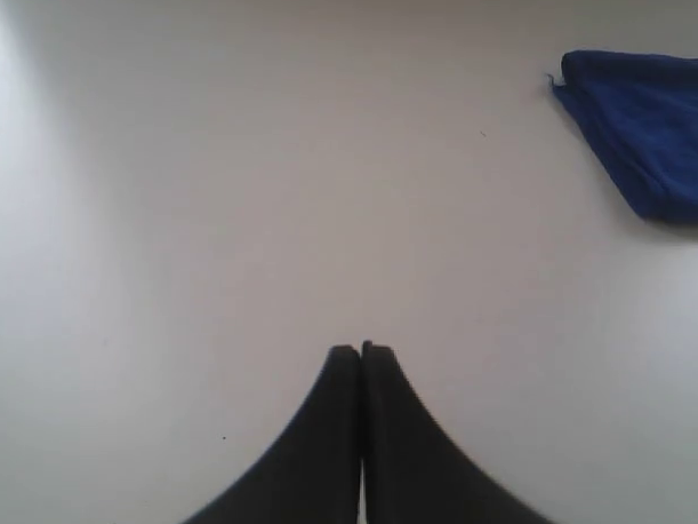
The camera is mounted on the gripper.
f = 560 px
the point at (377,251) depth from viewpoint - 13 inches
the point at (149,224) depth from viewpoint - 13 inches
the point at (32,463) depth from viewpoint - 9 inches
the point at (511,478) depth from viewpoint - 9 inches
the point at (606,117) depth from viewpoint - 16 inches
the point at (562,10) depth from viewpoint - 22 inches
